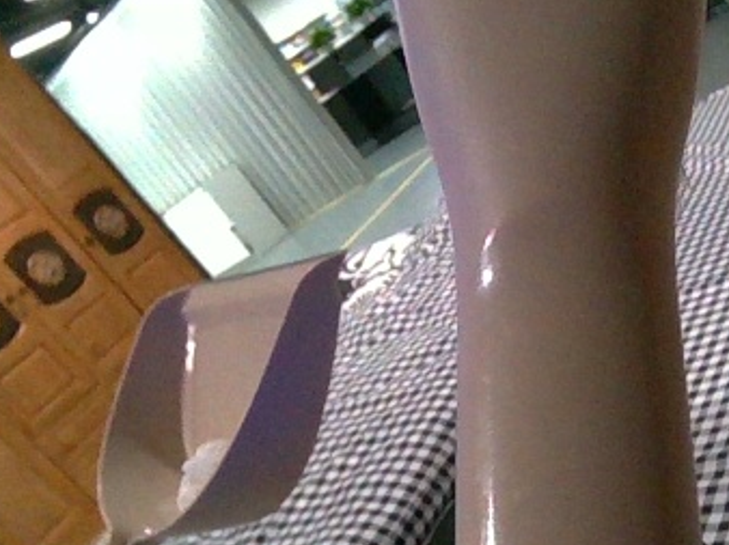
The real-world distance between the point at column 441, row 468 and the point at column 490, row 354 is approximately 88.1cm.
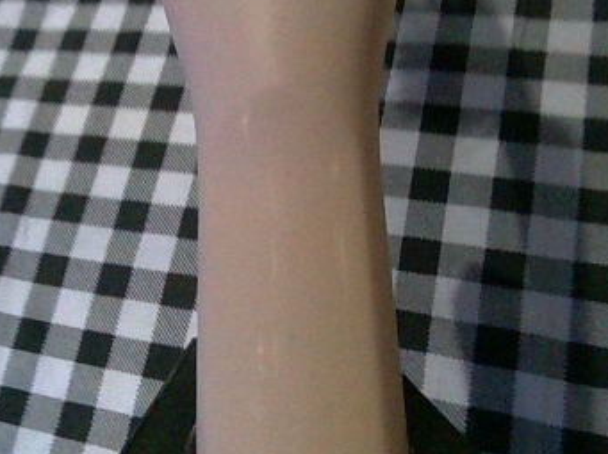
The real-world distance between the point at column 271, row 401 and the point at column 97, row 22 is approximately 21.1cm.
